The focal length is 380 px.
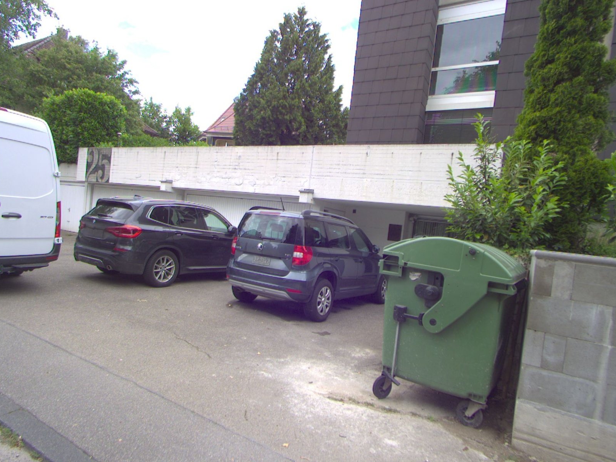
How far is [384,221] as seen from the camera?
11375 millimetres

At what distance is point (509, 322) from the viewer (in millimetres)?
3158

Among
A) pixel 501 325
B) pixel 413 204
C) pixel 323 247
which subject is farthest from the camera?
pixel 413 204

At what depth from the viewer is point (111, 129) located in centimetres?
1596

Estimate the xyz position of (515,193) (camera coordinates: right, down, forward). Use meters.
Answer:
(2.39, -0.41, 4.49)

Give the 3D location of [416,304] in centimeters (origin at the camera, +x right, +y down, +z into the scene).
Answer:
(90, 59, 321)

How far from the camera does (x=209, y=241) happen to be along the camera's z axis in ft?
26.3

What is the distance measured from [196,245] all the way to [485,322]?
19.9 ft

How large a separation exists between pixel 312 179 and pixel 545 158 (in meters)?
6.19

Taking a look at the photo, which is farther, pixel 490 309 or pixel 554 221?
pixel 554 221

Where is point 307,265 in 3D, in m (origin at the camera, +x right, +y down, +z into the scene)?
(-0.01, 0.49, 5.61)

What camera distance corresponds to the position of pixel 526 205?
431cm

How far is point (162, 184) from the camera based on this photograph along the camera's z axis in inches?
487

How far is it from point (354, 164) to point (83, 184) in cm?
1270

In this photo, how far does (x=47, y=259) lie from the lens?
5.77 m

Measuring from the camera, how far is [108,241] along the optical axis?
6.62m

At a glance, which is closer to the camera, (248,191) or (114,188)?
(248,191)

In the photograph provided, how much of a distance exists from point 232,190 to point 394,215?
15.8 ft

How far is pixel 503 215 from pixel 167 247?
18.4 ft

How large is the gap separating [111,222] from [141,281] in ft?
5.03

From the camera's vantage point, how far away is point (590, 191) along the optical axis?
4284 mm

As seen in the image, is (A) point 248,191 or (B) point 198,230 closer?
(B) point 198,230

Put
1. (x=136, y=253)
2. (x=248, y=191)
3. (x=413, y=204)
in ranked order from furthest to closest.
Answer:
(x=248, y=191) > (x=413, y=204) > (x=136, y=253)
